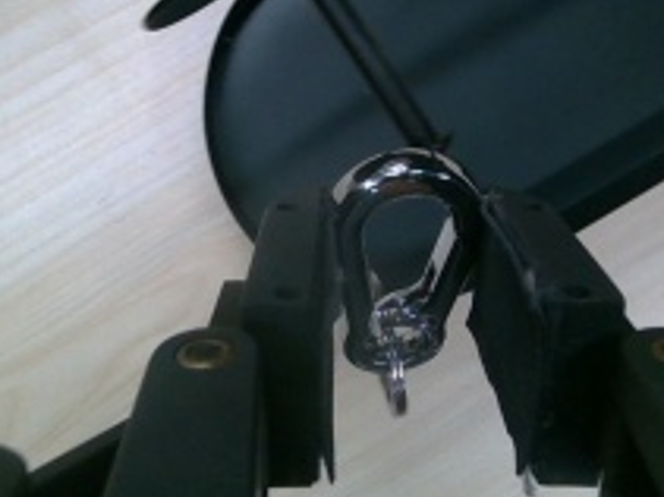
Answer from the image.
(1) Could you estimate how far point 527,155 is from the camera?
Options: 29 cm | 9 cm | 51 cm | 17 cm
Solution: 29 cm
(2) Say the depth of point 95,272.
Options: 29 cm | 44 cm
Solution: 29 cm
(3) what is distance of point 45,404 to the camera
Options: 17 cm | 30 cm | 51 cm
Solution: 30 cm
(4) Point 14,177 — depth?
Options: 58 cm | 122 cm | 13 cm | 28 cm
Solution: 28 cm
